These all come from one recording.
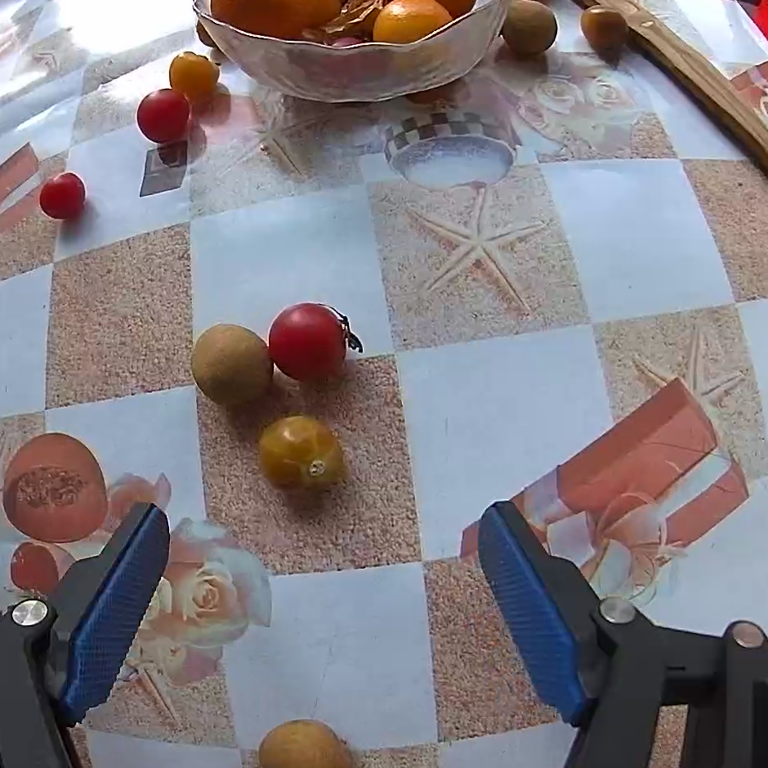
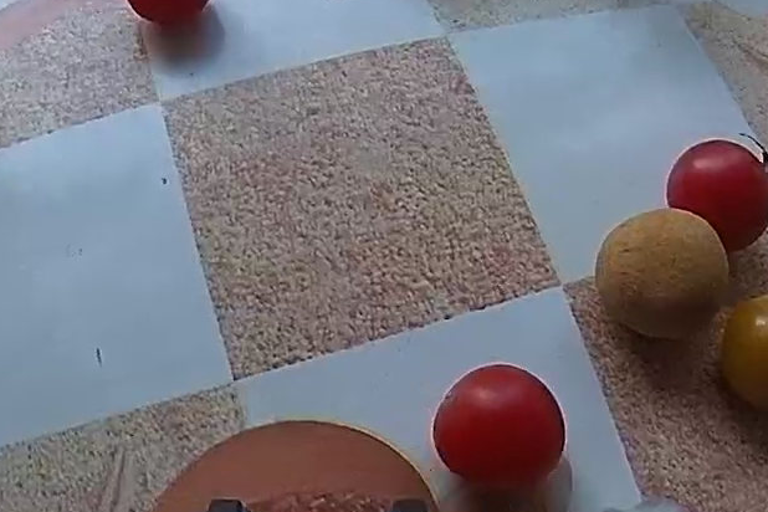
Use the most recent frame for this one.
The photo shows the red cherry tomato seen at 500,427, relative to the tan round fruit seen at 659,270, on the left.
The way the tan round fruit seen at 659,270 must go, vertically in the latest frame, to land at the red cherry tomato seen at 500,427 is down.
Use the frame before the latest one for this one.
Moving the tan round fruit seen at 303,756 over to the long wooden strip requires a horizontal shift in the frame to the right.
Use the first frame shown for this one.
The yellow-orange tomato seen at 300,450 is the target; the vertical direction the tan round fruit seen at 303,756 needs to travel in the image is up.
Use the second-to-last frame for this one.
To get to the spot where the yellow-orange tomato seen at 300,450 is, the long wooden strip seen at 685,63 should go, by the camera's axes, 16.9 cm left, 16.1 cm down and 1.2 cm back.
